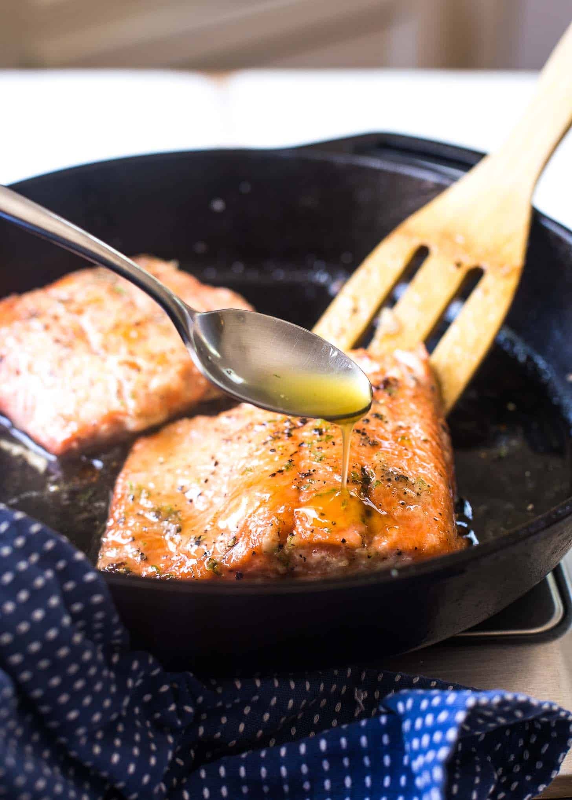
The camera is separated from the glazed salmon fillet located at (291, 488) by 333 millimetres.
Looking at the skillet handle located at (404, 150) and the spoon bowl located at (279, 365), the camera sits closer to the spoon bowl.
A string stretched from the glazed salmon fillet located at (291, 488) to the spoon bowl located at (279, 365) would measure 38 millimetres.
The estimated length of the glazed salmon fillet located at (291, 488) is 103 millimetres.
